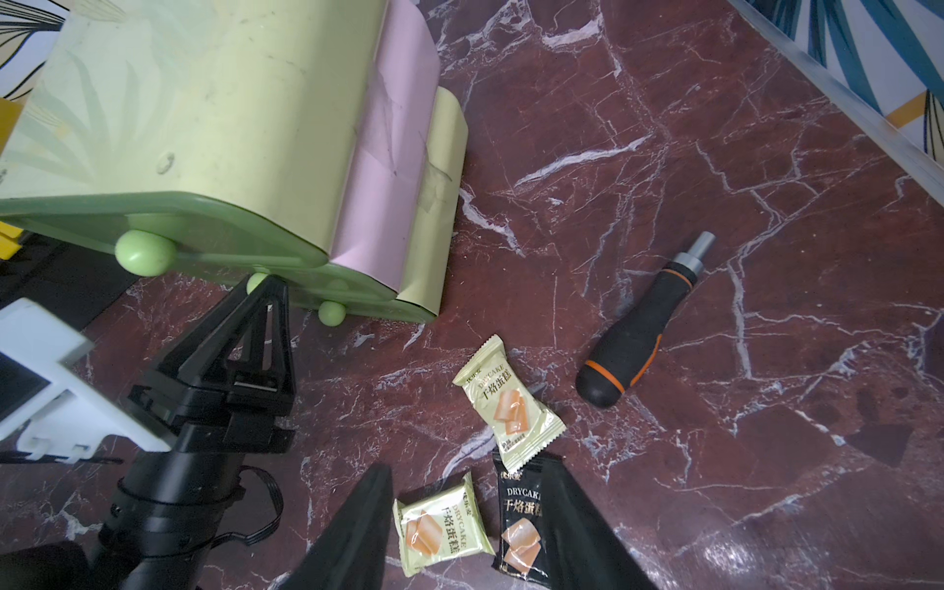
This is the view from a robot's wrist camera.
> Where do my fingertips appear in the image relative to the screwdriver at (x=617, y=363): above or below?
In the image, the fingertips are below the screwdriver at (x=617, y=363).
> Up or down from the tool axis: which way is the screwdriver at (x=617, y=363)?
In the gripper's frame, pointing straight at the screwdriver at (x=617, y=363) requires the gripper to move down.
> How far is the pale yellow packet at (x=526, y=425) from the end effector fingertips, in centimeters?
Something like 17.5 centimeters.
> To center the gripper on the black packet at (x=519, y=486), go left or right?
right
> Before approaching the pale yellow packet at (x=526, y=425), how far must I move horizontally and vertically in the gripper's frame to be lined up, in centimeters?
You'd move 4.7 centimeters right and 11.4 centimeters down.
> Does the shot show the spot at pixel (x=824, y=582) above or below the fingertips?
In the shot, the spot at pixel (x=824, y=582) is below the fingertips.
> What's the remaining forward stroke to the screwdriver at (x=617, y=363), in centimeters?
12.8 centimeters ahead.
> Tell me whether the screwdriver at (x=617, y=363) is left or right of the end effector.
right
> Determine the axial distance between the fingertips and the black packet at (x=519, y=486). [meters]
Around 0.101 meters forward.
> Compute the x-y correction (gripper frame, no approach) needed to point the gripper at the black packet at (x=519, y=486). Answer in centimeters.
The gripper should go 4.1 centimeters right and 14.9 centimeters down.
